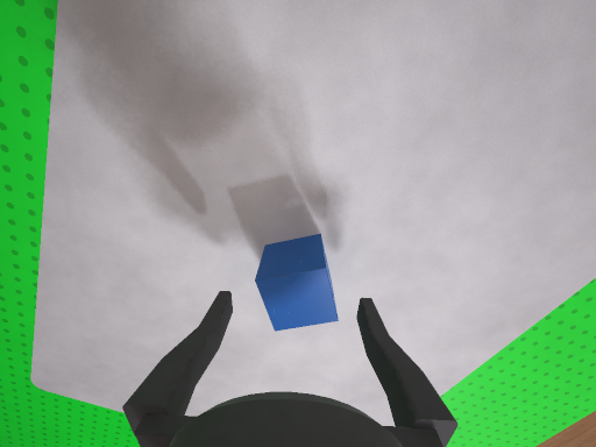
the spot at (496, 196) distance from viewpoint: 15.5 cm
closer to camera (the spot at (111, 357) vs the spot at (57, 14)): the spot at (57, 14)
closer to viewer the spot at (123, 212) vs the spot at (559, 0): the spot at (559, 0)
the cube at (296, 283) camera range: 13.6 cm
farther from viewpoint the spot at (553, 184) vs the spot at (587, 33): the spot at (553, 184)
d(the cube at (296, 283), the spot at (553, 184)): 17.5 cm
